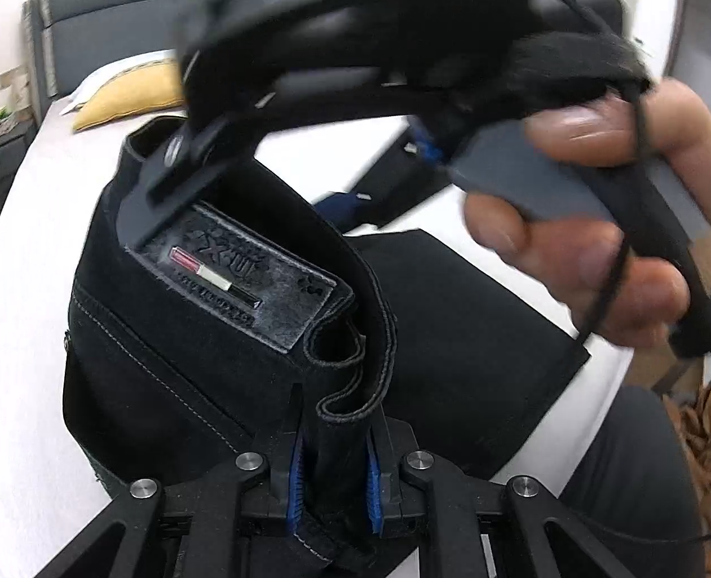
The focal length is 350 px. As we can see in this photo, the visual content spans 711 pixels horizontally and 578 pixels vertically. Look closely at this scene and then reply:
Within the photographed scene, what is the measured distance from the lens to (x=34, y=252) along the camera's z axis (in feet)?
1.010

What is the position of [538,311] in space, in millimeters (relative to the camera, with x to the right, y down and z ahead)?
(179, 19, 311)

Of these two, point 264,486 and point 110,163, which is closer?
point 264,486

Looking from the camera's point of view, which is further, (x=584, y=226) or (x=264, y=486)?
(x=584, y=226)

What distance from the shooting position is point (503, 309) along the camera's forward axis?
30.0cm

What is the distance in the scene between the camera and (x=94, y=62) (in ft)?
3.492

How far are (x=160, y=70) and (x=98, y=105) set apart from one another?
0.206 m

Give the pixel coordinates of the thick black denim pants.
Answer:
[209, 336]

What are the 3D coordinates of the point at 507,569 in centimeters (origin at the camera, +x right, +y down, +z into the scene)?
(3.3, 5.7, 5.0)

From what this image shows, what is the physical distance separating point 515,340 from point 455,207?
221 mm

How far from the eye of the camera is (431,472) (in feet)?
0.231

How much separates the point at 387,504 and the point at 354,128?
741 millimetres

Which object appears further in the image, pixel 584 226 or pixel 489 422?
pixel 489 422

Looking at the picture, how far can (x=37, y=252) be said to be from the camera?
0.308 meters

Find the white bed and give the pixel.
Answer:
(23, 336)

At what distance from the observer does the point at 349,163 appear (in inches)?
20.98

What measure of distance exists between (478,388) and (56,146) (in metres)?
1.088

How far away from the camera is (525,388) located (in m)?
0.245

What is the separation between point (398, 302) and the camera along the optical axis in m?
0.295
